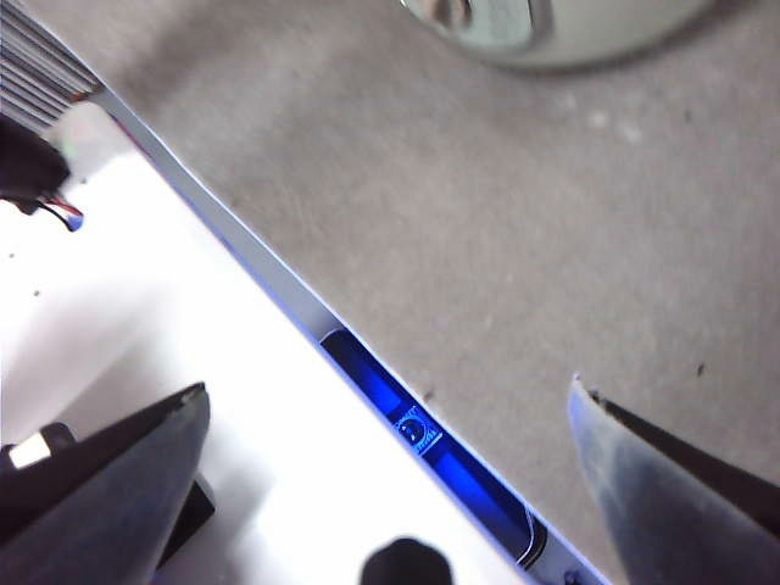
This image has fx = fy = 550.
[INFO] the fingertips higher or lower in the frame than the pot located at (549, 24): lower
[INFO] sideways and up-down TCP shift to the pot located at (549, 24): right 0.087 metres; up 0.100 metres
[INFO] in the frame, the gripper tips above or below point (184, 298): below
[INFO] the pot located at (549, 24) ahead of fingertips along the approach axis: 0.236 metres
